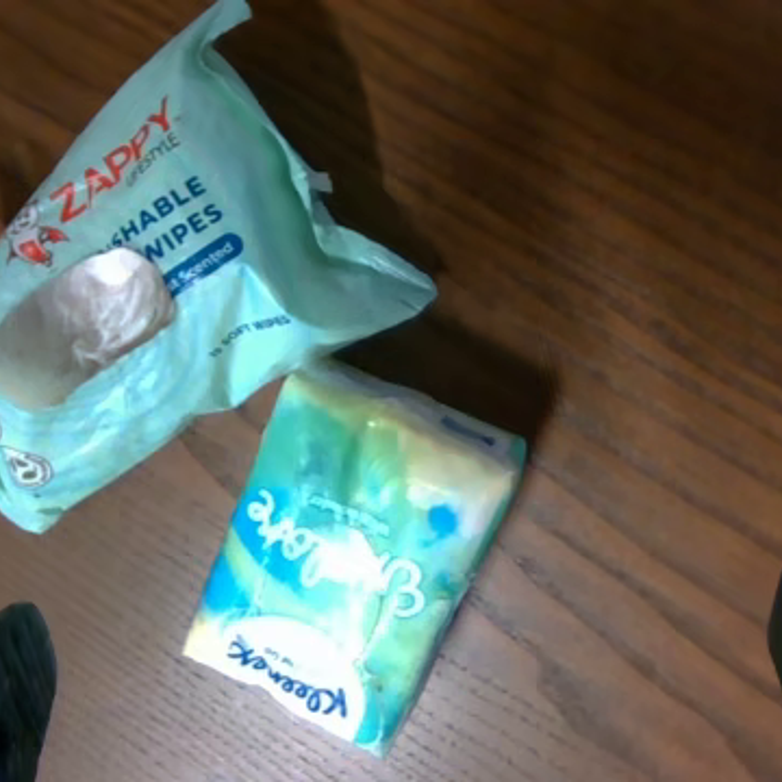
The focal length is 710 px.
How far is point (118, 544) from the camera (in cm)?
19.2
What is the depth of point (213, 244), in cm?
13.3
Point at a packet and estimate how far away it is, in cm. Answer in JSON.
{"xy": [172, 274], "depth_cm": 13.4}
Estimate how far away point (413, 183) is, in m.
0.158
